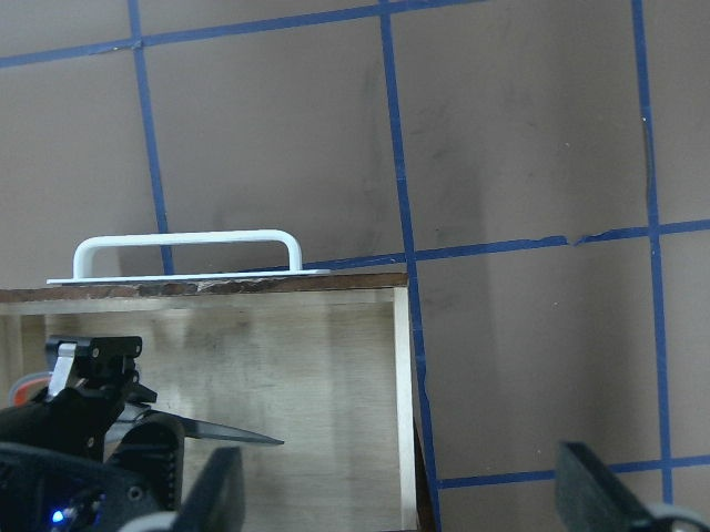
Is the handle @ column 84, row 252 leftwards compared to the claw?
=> yes
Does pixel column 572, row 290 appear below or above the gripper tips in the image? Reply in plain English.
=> Pixel column 572, row 290 appears above the gripper tips in the image.
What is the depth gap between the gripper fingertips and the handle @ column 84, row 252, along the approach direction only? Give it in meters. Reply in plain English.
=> Along the gripper's pointing direction, the handle @ column 84, row 252 lies ahead of the fingertips by 0.225 meters.
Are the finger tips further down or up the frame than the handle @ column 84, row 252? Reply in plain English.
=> In the frame, the finger tips appear further down.
